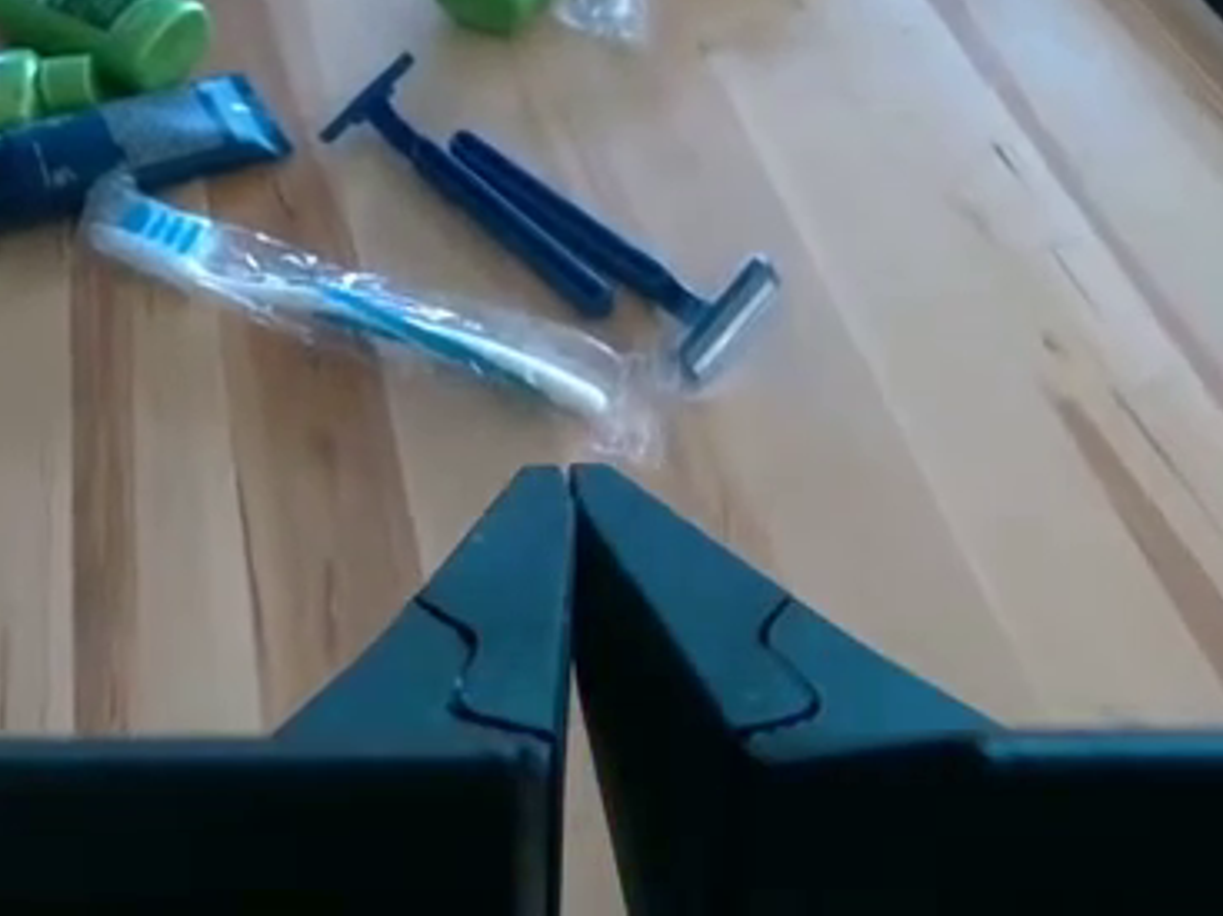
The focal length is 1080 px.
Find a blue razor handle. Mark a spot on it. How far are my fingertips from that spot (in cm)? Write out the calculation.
Where the fingertips would meet: pixel (582, 497), depth ≈ 10.9 cm
Blue razor handle: pixel (578, 231), depth ≈ 32.5 cm
Forward = object depth − fingertip depth = 32.5 − 10.9 = 21.6 cm
Right of the fingertips ≈ 2.0 cm
Down from the fingertips ≈ -4.3 cm
Total distance = √(forward² + right² + down²) = √(21.6² + 2.0² + (-4.3)²) = 22.1 cm
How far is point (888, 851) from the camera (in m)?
0.042
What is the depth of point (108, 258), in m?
0.335
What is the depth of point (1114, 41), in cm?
37.7
